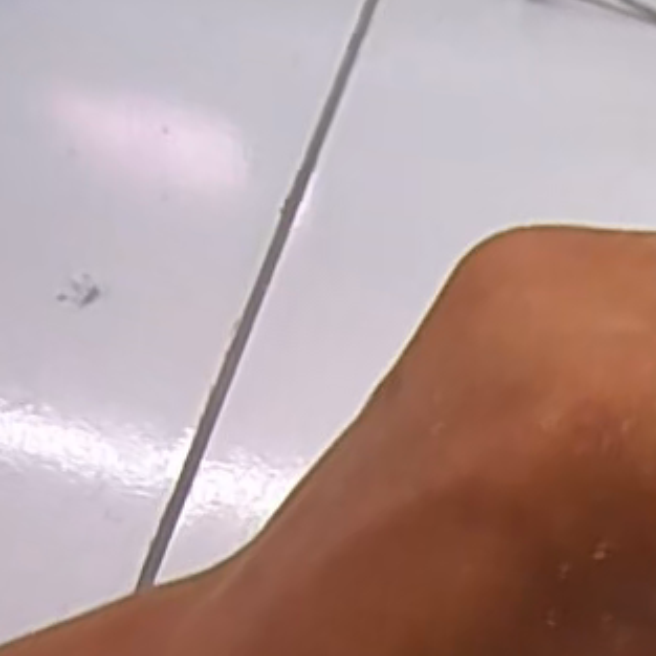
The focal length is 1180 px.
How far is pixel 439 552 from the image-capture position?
0.13 meters

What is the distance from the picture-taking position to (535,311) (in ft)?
0.43

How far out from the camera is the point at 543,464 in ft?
0.38

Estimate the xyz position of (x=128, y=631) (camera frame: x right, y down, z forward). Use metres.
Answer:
(-0.030, 0.046, 0.177)

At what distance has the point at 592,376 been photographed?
0.379 feet

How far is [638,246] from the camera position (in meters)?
0.14

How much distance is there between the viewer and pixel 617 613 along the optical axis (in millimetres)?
119

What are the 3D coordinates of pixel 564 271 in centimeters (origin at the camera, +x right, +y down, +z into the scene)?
(2.7, -0.6, 13.5)

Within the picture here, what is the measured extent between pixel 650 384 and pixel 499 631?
32 mm

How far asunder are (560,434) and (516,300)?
2.3 centimetres

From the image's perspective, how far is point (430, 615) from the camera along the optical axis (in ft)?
0.42

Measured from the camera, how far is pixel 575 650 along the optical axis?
0.395 ft

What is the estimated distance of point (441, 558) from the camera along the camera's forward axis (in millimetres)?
126

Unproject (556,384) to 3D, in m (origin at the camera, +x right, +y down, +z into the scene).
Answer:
(0.023, 0.006, 0.117)
